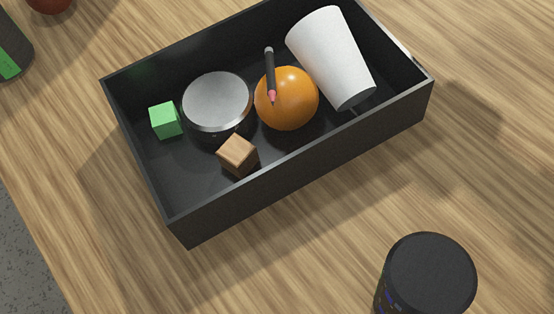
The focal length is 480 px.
the cup at <331, 57> distance from lens (cm) ... 50.2
the can at <218, 106> ↔ the point at <234, 101> distance (cm) ... 1.9
distance from camera to the cube at <238, 156> (cm) ... 50.9
lens-to-point at <292, 298> distance (cm) ... 46.5
lens-to-point at <458, 138> distance (cm) ... 53.0
depth at the can at <218, 106> (cm) ... 53.6
